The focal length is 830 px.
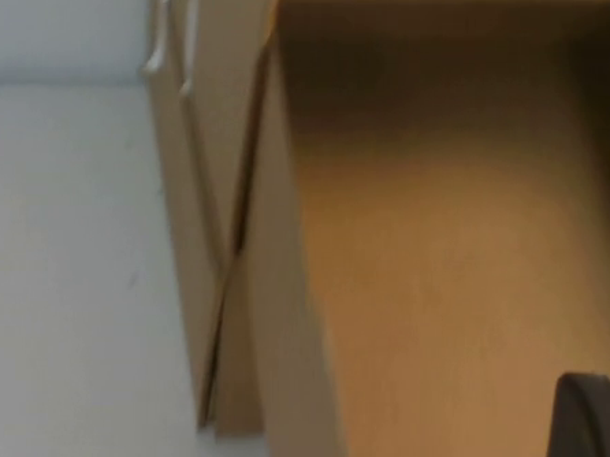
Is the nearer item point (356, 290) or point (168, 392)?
point (356, 290)

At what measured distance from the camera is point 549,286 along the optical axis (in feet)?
1.19

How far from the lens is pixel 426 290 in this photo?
35.1cm

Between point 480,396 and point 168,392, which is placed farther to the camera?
point 168,392

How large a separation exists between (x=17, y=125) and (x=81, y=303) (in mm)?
191

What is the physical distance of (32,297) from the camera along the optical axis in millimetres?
547

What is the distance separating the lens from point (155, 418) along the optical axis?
1.631 ft

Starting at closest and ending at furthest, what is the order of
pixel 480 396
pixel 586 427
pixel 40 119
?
pixel 586 427, pixel 480 396, pixel 40 119

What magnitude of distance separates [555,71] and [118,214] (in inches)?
13.30

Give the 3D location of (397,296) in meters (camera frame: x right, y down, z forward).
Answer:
(0.039, 0.029, 0.348)

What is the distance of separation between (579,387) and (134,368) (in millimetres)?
439

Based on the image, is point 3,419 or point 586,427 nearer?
point 586,427

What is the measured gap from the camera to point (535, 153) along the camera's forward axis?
0.39 meters

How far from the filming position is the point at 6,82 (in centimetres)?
67.4

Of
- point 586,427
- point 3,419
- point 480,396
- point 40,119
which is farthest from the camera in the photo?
point 40,119

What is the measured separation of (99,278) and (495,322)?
0.31 metres

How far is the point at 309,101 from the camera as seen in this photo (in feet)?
1.20

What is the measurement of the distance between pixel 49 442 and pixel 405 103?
11.11 inches

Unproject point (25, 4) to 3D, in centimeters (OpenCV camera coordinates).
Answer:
(-20.8, -16.6, 62.7)

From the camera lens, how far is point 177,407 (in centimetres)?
50.5

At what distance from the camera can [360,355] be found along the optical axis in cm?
33.5

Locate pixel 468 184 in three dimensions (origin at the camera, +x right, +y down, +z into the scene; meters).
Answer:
(0.073, -0.020, 0.373)

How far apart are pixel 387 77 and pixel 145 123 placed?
352 mm
